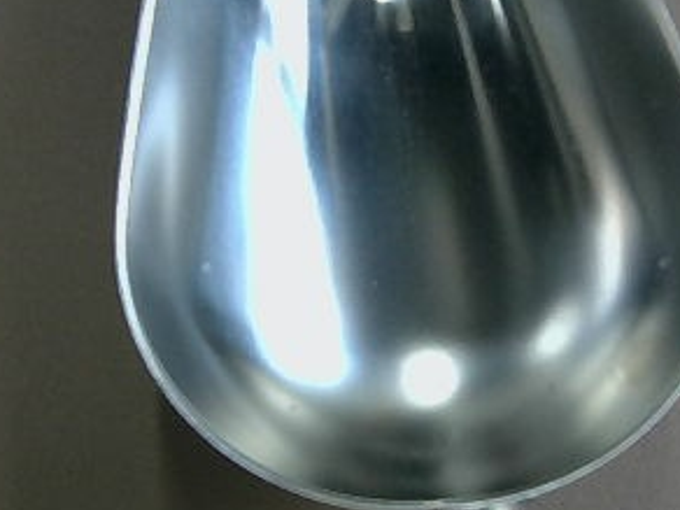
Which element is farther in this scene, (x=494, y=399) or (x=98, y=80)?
(x=98, y=80)

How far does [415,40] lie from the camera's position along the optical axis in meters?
0.204

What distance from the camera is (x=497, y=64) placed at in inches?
7.86

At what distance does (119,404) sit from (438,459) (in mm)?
69

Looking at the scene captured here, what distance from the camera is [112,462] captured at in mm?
210

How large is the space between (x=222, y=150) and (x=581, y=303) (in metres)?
0.069

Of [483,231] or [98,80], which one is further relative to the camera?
[98,80]

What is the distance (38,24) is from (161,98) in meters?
0.053

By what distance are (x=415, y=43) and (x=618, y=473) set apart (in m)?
0.091

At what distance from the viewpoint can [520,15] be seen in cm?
20.1

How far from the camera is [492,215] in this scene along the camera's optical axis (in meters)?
0.193

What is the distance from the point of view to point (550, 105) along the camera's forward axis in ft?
0.641

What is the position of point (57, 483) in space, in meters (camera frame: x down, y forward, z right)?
(0.044, 0.210, -0.054)

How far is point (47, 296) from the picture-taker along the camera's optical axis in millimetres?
215

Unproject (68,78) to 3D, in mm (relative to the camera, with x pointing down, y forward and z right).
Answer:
(-35, 222, -54)

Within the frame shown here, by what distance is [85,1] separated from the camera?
0.224 metres

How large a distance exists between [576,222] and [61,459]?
0.353 feet

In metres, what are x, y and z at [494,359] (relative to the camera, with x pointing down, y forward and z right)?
(0.018, 0.186, 0.027)

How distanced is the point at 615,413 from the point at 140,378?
0.304 ft

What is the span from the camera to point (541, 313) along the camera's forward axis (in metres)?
0.188
